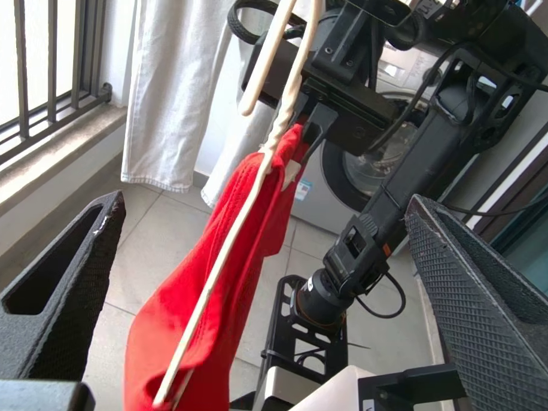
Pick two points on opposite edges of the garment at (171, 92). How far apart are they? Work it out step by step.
Physical size ≈ 19.4 cm
Edge pixels: (130, 89), (212, 96)
Apparent size = √((212 − 130)² + (96 − 89)²) = 82 px
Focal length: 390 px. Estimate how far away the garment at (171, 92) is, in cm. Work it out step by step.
Depth = focal length × physical size / apparent size = 390 × 19.4 / 82 = 92.3 cm
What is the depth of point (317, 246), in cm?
166.6
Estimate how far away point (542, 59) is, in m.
0.385
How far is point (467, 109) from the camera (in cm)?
40.7
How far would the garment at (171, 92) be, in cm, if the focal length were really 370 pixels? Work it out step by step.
Depth = focal length × physical size / apparent size = 370 × 19.4 / 82 = 87.5 cm
